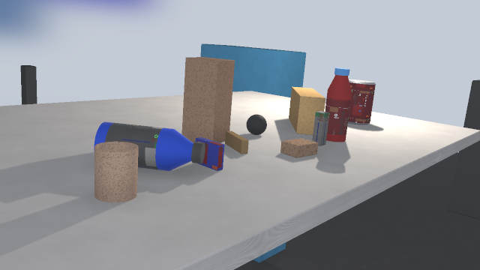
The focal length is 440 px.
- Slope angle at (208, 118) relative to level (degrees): 90
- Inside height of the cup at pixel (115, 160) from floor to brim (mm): 57
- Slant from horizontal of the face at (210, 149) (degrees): 90
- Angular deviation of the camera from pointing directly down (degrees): 78
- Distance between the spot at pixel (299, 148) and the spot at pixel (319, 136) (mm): 116
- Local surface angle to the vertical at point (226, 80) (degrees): 0
